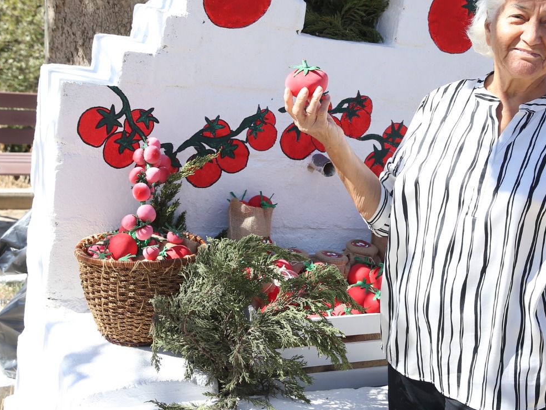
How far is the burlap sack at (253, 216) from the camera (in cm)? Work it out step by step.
Opposite edges: (228, 218), (272, 218)
Actual span ≈ 16.9 cm
Apparent span = 272 - 228 = 44 px
Focal length ≈ 740 px
Depth = focal length × actual span / apparent span = 740 × 16.9 / 44 = 284.2 cm
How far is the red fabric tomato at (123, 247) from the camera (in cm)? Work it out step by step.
Opposite edges: (108, 246), (137, 246)
Actual span ≈ 9.6 cm
Apparent span = 137 - 108 = 29 px
Depth = focal length × actual span / apparent span = 740 × 9.6 / 29 = 245.0 cm
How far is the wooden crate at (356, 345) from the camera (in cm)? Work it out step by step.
Opposite edges: (284, 352), (383, 352)
Actual span ≈ 34.3 cm
Apparent span = 383 - 284 = 99 px
Depth = focal length × actual span / apparent span = 740 × 34.3 / 99 = 256.4 cm
